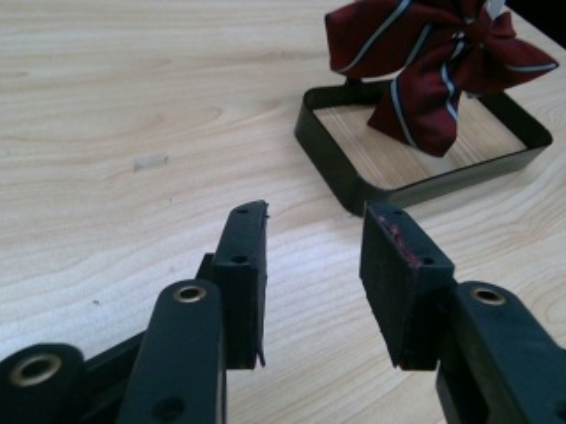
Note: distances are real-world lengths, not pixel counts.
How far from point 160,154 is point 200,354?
0.676 feet

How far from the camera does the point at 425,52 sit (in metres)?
0.249

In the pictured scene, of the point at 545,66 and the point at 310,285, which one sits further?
the point at 545,66

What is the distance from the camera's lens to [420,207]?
270mm

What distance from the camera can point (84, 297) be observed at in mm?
180

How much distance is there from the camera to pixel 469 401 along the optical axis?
6.4cm

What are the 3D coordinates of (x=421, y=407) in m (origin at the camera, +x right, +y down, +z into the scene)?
(0.068, 0.096, 0.188)

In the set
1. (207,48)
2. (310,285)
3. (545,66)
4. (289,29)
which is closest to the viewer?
(310,285)

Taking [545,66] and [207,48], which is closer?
[545,66]

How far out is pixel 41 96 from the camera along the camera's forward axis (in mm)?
247

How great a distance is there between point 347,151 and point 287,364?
15.2 cm

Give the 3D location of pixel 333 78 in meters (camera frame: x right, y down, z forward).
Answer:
(0.045, -0.118, 0.341)

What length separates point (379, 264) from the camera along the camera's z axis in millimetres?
91

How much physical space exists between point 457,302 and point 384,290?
0.020m

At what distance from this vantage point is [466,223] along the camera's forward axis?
27.1 centimetres

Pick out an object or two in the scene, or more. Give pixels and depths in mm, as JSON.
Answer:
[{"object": "bow", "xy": [437, 66], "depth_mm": 256}, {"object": "tray wall", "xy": [340, 168], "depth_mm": 243}]

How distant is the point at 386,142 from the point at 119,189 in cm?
18.9

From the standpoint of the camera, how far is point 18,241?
0.616 feet
